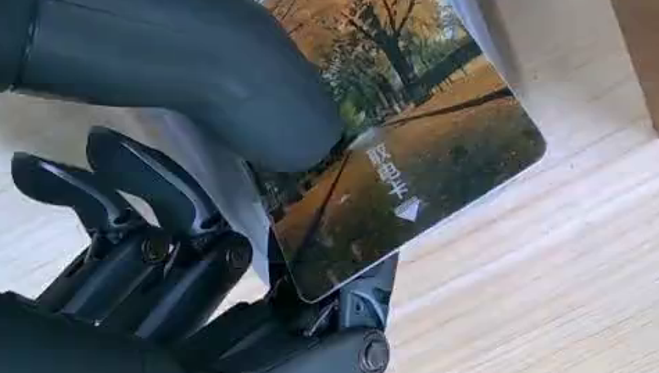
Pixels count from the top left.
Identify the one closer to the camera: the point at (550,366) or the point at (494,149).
point at (494,149)
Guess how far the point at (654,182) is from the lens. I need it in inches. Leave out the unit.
8.0
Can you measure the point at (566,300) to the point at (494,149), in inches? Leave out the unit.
4.6
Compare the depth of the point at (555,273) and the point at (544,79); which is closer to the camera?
point at (544,79)
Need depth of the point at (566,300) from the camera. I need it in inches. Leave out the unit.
8.5
